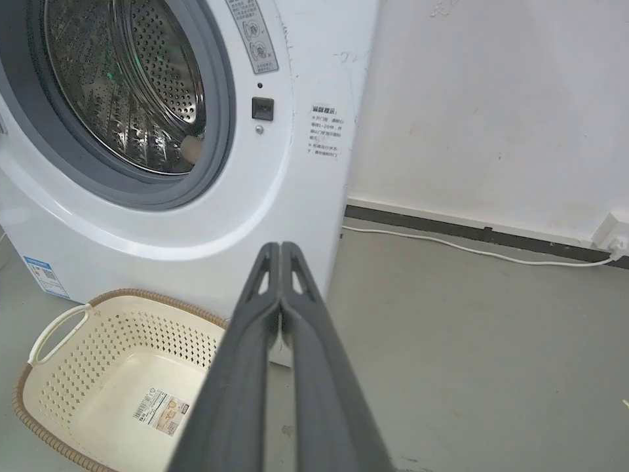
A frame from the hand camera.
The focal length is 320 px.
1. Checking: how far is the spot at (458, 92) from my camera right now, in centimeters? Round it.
About 76 cm from the camera.
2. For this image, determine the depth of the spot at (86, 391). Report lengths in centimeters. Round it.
51 cm.
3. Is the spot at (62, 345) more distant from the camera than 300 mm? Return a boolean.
true
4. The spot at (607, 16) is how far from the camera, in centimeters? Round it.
Estimated at 63 cm.
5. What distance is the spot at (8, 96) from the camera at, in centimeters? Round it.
Looks like 37 cm.
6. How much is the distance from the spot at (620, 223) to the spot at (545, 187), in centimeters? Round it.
20 cm
